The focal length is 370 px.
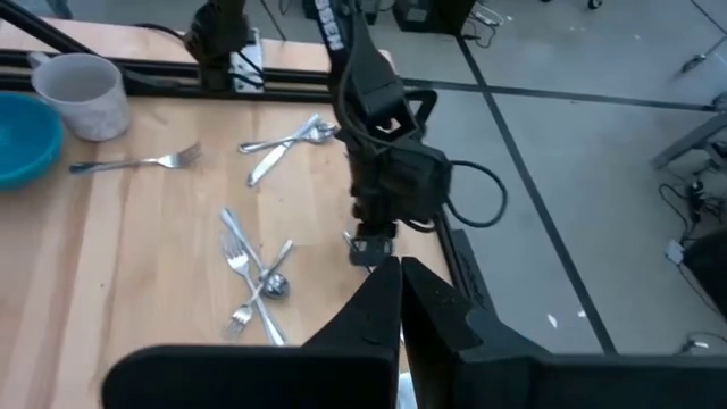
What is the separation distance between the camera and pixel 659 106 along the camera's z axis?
295.8 centimetres

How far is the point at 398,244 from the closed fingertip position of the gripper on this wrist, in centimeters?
51.7

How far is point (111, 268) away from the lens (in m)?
0.491

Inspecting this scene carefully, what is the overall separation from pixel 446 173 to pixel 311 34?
7.286 ft

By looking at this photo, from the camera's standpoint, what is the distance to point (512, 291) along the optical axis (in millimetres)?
1687

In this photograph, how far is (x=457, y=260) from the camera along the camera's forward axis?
62.4 cm

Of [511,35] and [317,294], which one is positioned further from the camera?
[511,35]

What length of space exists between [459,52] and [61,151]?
2581mm

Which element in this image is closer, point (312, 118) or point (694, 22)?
point (312, 118)

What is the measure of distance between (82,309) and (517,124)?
94.99 inches

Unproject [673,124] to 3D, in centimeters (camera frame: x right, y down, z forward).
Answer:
(242.1, -64.8, 286.5)

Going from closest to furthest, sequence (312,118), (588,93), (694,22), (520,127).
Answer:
(312,118) → (520,127) → (588,93) → (694,22)

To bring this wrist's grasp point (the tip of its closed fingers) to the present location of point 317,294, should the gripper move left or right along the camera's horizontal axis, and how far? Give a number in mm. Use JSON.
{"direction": "left", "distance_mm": 82}

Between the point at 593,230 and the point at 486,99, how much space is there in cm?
103.2

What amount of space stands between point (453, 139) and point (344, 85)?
72.33 inches

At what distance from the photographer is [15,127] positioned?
0.525m

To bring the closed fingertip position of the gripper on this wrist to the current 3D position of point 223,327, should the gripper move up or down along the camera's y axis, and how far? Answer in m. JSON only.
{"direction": "down", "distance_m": 0.143}

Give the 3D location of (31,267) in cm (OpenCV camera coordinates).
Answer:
(-42.9, 7.8, 46.7)

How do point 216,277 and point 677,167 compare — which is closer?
point 216,277

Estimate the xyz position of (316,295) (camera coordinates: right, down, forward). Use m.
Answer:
(-0.072, 0.132, 0.543)

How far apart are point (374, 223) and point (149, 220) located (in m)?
0.331

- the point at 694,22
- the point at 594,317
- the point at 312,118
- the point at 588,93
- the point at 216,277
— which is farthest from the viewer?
the point at 694,22

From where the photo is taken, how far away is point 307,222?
23.72 inches

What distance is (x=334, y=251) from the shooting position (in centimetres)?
58.7

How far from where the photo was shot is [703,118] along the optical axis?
303.2 centimetres

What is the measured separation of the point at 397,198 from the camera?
0.446 m

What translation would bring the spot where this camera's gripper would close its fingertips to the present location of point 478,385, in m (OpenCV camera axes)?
(0.006, 0.007, -0.057)
